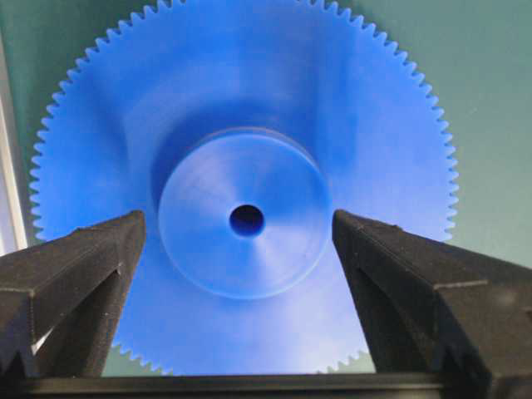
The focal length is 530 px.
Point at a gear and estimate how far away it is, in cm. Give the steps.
Location: (237, 120)
Edges: (32, 187), (455, 187)
Span in the image = 455 - 32 = 423 px
True span ≈ 15.7 cm
Distance = focal length * true span / span in the image = 530 * 15.7 / 423 = 19.7 cm
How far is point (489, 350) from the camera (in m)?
0.082
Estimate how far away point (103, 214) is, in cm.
19.6
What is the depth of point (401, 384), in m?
0.085
